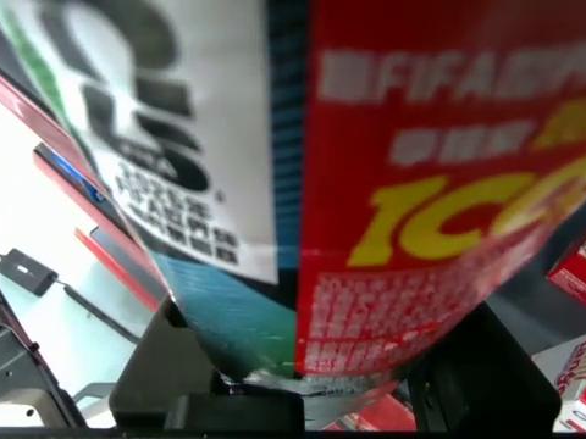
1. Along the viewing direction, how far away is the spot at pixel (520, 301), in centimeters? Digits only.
28.3
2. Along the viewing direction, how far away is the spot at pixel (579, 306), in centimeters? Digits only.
27.6
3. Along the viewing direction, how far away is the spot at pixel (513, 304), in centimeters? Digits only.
28.3
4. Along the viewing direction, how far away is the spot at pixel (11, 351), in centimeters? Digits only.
36.3
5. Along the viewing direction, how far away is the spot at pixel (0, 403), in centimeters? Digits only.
33.6
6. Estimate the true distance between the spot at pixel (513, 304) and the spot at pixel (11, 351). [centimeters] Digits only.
43.2
